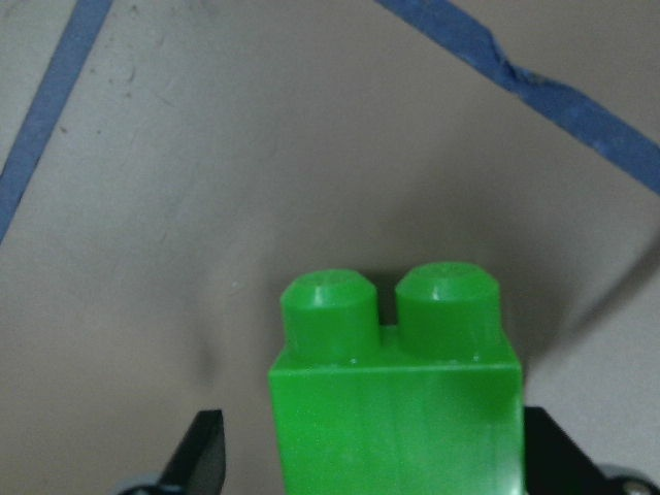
Q1. Estimate the true distance between pixel column 163, row 114 and pixel column 91, row 270.
A1. Approximately 5.9 cm.

Q2. What distance separates pixel column 474, row 450 from the camera?
A2. It's roughly 11.4 cm from the lens.

Q3. Need depth of pixel column 154, row 185 from the camera.
A3. The camera is 15.2 cm from pixel column 154, row 185.

Q4. I'd like to know which is nearer the camera: pixel column 336, row 288 or pixel column 91, row 270.
A4. Pretty sure it's pixel column 336, row 288.

